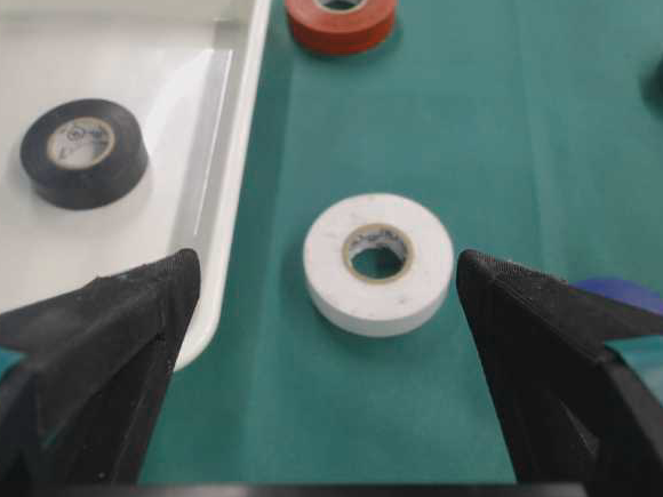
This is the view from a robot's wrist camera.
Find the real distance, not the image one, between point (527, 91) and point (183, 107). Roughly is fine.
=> 215 millimetres
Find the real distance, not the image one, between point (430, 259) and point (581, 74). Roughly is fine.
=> 185 millimetres
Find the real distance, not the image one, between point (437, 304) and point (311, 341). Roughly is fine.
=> 66 millimetres
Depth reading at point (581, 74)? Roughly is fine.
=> 465 millimetres
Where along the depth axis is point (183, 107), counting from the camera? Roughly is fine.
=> 451 millimetres
